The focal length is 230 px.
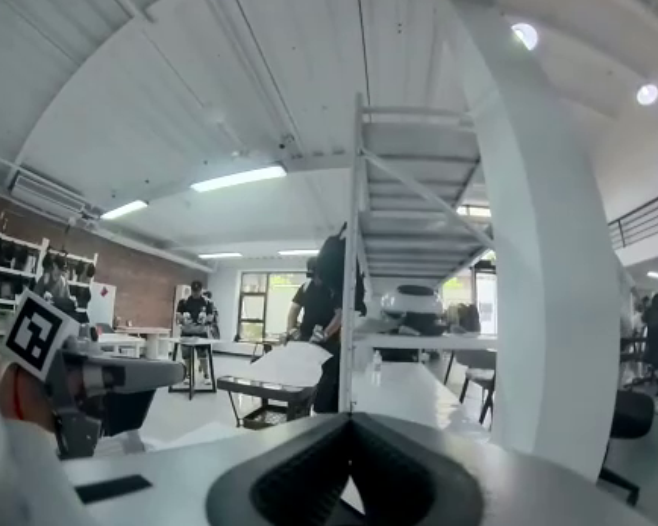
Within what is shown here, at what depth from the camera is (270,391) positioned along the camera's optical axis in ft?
4.124

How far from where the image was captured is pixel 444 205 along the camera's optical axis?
67.0 cm

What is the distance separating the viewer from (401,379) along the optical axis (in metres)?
1.576

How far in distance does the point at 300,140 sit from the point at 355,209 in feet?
6.496

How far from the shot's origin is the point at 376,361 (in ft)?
5.266

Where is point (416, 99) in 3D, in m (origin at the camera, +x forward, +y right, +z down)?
(1.653, 0.688, -1.407)

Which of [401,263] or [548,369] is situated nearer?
[548,369]

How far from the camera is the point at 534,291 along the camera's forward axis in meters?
0.365

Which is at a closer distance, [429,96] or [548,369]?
[548,369]

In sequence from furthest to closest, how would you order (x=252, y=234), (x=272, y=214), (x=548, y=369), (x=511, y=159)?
1. (x=252, y=234)
2. (x=272, y=214)
3. (x=511, y=159)
4. (x=548, y=369)

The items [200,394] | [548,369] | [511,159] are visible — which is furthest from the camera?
[200,394]

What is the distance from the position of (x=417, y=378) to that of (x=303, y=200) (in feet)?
9.278

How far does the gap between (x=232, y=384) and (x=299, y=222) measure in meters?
3.154

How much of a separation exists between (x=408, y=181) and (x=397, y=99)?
5.060 ft

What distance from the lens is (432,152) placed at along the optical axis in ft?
3.149

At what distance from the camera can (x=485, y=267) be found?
14.111ft

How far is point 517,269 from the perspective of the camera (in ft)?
1.438

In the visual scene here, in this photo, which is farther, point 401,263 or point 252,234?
point 252,234

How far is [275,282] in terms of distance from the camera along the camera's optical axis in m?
4.703

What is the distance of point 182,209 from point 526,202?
173.51 inches

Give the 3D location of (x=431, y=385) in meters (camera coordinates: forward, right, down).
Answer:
(1.387, 0.734, 0.883)

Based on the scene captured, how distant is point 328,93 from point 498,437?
2.363 metres

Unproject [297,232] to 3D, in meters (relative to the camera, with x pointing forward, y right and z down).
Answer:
(4.290, -0.583, -0.571)
